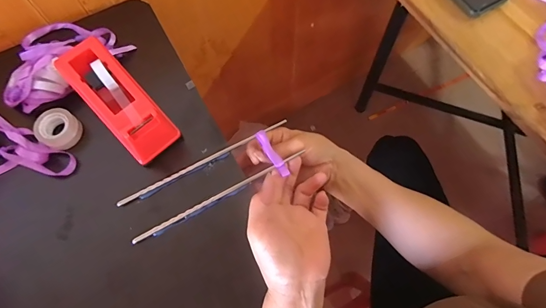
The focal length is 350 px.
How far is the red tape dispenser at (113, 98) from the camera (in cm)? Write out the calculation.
Opposite edges: (72, 48), (163, 150)
Physical size: about 16.5 cm
Apparent size = sqrt((163 - 72)^2 + (150 - 48)^2) = 137 px
Distance = focal length * physical size / apparent size = 350 * 16.5 / 137 = 42.2 cm
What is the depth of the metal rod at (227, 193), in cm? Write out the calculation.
Opposite edges: (132, 244), (304, 152)
Physical size: about 23.0 cm
Apparent size = sqrt((304 - 132)^2 + (244 - 152)^2) = 195 px
Distance = focal length * physical size / apparent size = 350 * 23.0 / 195 = 41.3 cm
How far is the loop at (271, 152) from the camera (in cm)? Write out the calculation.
Opposite edges: (258, 131), (286, 176)
Physical size: about 6.5 cm
Apparent size = sqrt((286 - 258)^2 + (176 - 131)^2) = 53 px
Distance = focal length * physical size / apparent size = 350 * 6.5 / 53 = 42.9 cm
